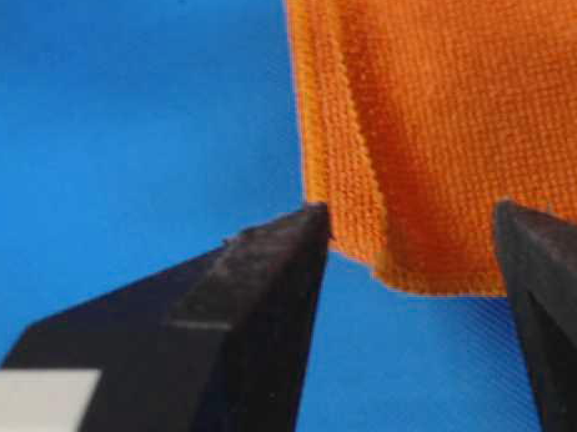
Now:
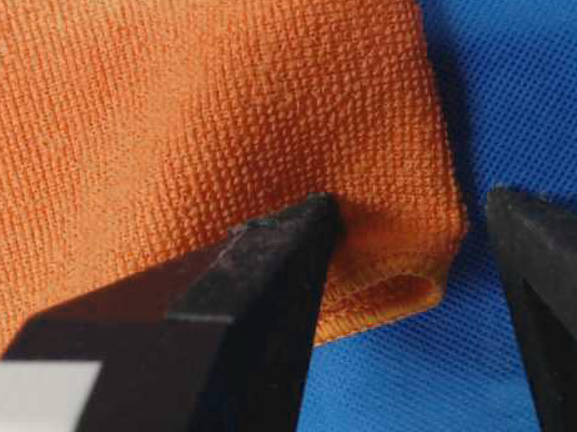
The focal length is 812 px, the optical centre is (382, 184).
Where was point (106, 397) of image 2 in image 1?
on the gripper
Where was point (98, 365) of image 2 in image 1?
on the gripper
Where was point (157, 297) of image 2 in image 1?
on the gripper
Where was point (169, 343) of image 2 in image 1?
on the gripper
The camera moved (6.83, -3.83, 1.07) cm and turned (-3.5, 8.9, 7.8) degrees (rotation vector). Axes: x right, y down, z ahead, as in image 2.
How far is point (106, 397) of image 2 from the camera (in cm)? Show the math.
In image 1: it moves with the camera, so can't triangulate
Depth by eye ≈ 7.4 cm
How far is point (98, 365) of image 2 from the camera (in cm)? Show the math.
In image 1: it moves with the camera, so can't triangulate
Depth by eye ≈ 8.0 cm
